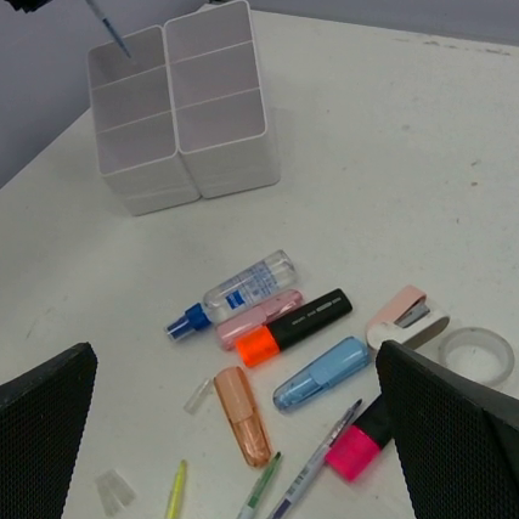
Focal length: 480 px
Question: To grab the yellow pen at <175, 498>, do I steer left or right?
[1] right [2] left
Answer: 2

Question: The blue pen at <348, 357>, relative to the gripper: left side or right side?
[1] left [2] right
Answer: 2

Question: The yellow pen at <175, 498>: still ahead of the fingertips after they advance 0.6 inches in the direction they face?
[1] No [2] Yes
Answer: 2

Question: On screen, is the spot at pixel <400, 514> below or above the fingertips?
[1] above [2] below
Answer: 2

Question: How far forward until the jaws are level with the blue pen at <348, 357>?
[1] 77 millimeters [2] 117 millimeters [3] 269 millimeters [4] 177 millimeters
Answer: 2

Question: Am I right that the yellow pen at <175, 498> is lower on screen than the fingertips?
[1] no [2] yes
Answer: 2

